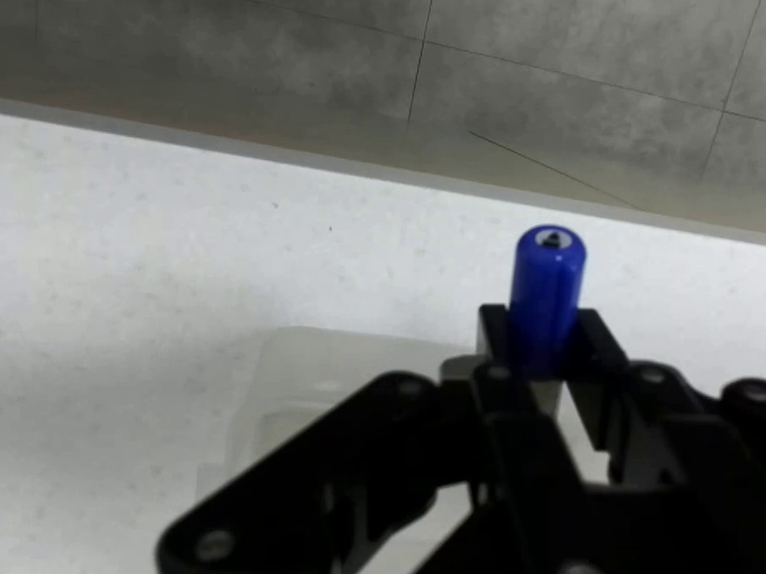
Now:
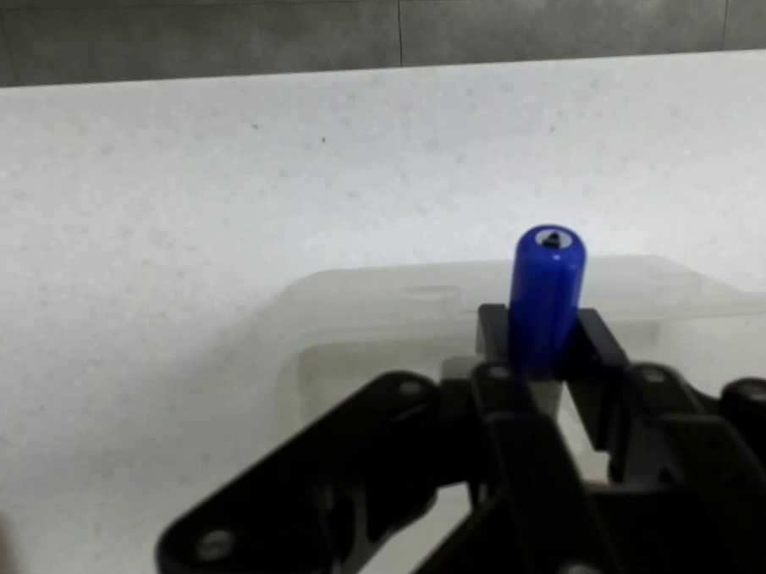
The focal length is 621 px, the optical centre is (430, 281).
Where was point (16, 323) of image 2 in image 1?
[20, 322]
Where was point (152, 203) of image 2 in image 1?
[169, 248]
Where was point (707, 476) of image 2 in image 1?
on the gripper
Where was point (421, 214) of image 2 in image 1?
[398, 306]
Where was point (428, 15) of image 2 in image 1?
[448, 61]
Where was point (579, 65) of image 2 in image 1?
[558, 216]
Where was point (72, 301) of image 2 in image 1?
[75, 314]
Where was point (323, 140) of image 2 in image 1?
[330, 228]
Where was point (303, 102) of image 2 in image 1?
[321, 194]
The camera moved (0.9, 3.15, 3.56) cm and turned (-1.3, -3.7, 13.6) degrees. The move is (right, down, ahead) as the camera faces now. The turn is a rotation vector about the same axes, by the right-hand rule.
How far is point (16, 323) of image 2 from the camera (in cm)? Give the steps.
Match in image 1: (20, 322)
Lens distortion: small
Without the rotation = (20, 322) rotated by (1.3, 3.7, -13.6) degrees = (94, 393)
Parallax in x = 94 - 16 = 78 px
Pixels from centre = 94 - 430 = -336 px
Depth = (focal length × move right - pixels from centre × move ahead) / parallax = (621 × 0.9 - (-336) × 3.56) / 78 = (558.9 - (-1196.16)) / 78 = 1755.06 / 78 = 22.5 cm
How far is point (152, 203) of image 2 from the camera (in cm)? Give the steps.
Match in image 1: (169, 248)
Lens distortion: small
Without the rotation = (169, 248) rotated by (1.3, 3.7, -13.6) degrees = (213, 291)
Parallax in y = 291 - 203 = 88 px
Pixels from centre = 291 - 281 = 10 px
Depth = (focal length × move down - pixels from centre × move ahead) / parallax = (621 × 3.15 - 10 × 3.56) / 88 = (1956.15 - 35.6) / 88 = 1920.55 / 88 = 21.8 cm
